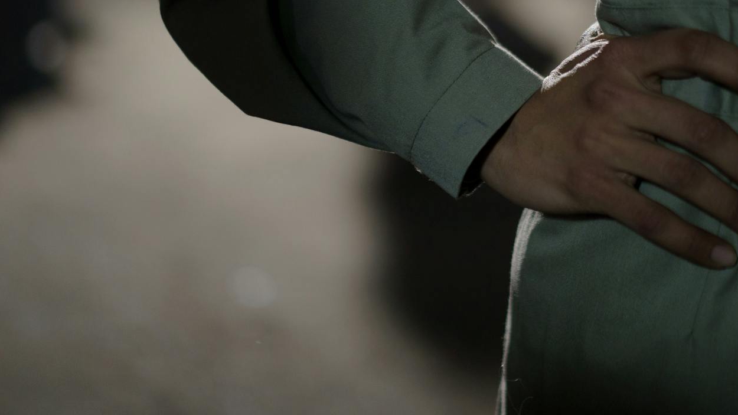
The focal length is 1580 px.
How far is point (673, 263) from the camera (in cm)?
96.1
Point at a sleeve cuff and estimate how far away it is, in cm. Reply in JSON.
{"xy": [471, 116], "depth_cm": 101.0}
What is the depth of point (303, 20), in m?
1.05
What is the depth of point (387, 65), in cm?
101.5
